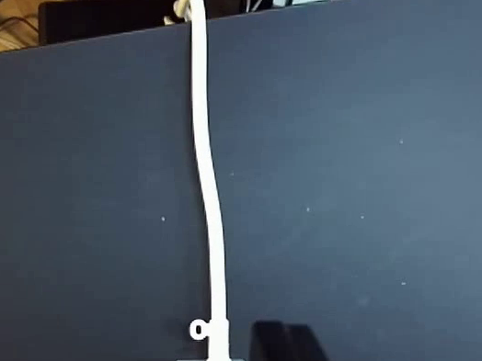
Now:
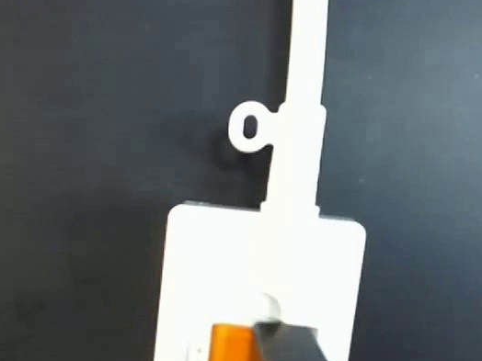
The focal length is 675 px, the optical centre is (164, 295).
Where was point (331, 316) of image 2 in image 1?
out of view
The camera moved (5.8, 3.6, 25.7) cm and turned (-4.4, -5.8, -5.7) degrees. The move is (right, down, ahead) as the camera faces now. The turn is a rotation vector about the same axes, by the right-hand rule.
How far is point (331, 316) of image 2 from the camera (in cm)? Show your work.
Match in image 1: out of view, so can't triangulate
Depth by eye ≈ 19.7 cm
